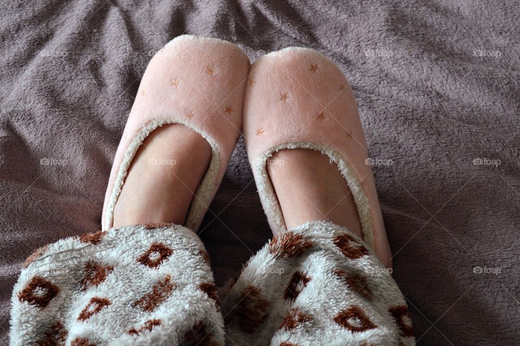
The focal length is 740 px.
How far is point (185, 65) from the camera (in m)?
0.628
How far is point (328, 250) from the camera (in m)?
0.528
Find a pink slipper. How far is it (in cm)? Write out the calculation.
Position in the image: (312, 124)
Edges: (265, 56), (388, 266)
Apparent span = √((388 − 265)² + (266 − 56)²) = 243 px
Real span ≈ 20.0 cm
Depth = focal length × real span / apparent span = 740 × 20.0 / 243 = 60.9 cm
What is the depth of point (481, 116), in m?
0.640
